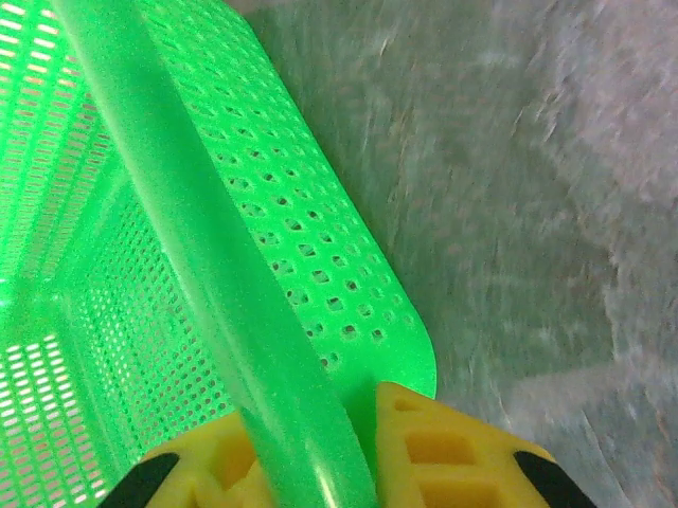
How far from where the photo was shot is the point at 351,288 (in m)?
0.12

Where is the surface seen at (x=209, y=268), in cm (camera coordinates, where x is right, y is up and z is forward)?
(-2.0, -0.3, 6.2)

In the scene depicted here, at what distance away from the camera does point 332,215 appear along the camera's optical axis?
0.14 metres

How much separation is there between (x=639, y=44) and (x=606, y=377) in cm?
8.1

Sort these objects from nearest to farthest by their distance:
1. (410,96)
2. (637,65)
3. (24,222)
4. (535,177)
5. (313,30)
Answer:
1. (637,65)
2. (535,177)
3. (410,96)
4. (313,30)
5. (24,222)

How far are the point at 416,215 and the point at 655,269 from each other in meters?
0.07

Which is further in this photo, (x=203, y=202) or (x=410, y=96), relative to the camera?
(x=410, y=96)

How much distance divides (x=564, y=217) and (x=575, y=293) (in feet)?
0.07

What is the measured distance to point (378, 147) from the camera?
145 millimetres

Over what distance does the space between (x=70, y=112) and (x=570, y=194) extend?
0.23 metres

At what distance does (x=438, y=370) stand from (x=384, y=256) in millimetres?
46

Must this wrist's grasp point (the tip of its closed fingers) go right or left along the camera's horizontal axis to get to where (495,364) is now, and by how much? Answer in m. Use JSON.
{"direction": "right", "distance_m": 0.048}

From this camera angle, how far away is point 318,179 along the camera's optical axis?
141 mm

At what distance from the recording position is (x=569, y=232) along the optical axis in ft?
0.35

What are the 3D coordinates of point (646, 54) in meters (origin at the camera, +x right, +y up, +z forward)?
(0.066, 0.043, 0.089)

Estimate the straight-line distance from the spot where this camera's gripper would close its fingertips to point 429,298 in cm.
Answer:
6.2

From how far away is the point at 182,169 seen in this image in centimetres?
6.6

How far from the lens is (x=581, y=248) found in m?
0.11

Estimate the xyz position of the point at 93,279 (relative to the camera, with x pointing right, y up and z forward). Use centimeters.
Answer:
(-18.4, -2.2, 30.2)

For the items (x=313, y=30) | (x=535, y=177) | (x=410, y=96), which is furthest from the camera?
(x=313, y=30)

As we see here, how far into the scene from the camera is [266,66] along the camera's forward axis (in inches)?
6.39

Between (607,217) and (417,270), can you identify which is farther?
(417,270)

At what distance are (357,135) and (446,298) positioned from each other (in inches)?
2.59

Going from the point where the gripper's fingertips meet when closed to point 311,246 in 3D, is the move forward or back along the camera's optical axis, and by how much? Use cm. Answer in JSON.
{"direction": "forward", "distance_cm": 2.4}

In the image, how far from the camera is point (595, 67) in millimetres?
96

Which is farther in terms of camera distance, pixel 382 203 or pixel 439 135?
pixel 382 203

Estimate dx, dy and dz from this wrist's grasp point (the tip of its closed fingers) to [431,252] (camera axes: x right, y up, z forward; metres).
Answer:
(0.029, 0.035, 0.046)
